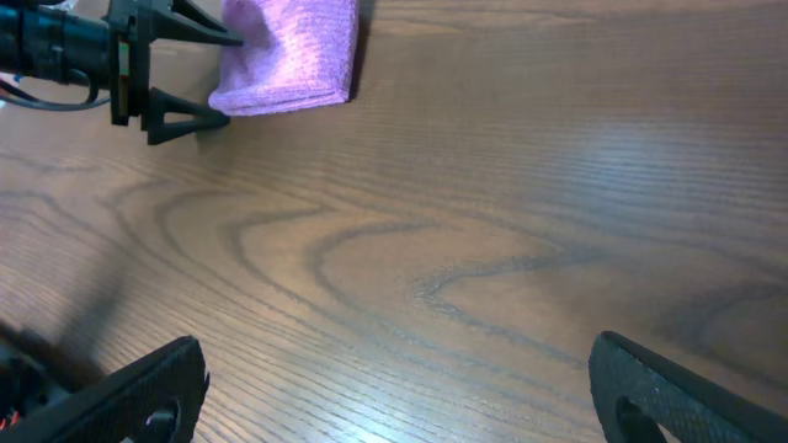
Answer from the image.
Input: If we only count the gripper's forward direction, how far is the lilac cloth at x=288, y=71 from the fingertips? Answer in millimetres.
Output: 316 mm
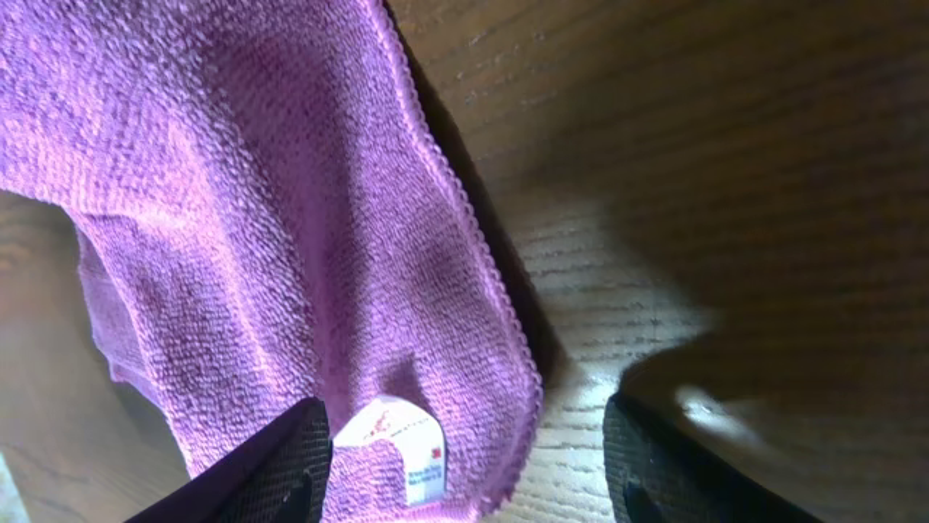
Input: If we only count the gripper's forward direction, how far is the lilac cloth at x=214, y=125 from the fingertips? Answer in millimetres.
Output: 21 mm
